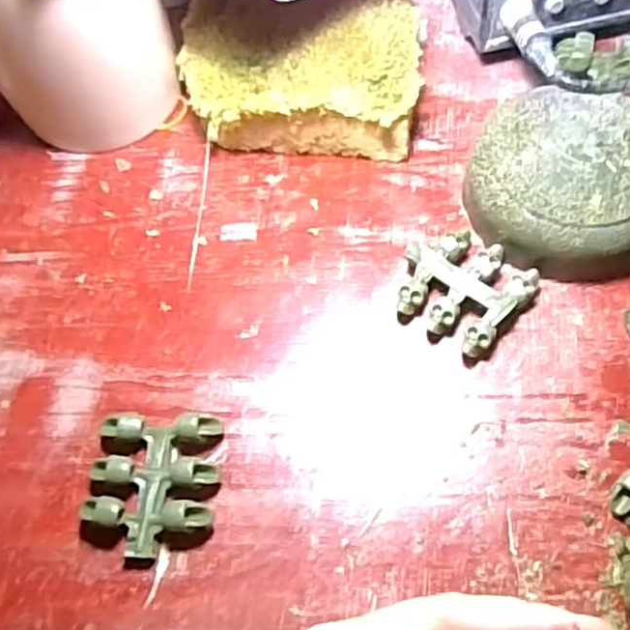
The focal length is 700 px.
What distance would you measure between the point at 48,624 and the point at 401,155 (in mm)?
287

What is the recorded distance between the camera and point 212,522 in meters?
0.312

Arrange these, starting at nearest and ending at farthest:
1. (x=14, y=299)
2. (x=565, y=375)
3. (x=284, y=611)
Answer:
(x=284, y=611), (x=565, y=375), (x=14, y=299)

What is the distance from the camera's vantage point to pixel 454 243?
0.354 metres

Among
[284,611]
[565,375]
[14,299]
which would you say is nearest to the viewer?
[284,611]

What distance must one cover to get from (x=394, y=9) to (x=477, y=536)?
11.34 inches

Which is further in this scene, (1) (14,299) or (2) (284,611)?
(1) (14,299)

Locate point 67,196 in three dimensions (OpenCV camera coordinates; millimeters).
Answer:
(-135, -63, 412)

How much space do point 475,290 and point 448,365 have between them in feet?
0.128

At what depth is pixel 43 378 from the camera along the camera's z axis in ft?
1.178

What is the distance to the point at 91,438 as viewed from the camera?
342mm

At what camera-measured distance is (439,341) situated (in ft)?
1.130

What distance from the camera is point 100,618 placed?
0.299 metres

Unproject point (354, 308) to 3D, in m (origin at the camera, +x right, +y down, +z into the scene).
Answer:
(0.022, -0.002, 0.357)

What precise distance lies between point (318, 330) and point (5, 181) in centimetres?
20.5

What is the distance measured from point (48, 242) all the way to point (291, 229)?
0.132 metres

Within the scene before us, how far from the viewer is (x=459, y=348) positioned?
341mm

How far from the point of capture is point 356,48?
0.386m

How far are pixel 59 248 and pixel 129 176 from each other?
0.057 m

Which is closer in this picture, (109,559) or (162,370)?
(109,559)

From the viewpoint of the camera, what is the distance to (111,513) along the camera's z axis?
0.306 metres

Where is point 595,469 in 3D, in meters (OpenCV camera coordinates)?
(0.128, 0.071, 0.303)
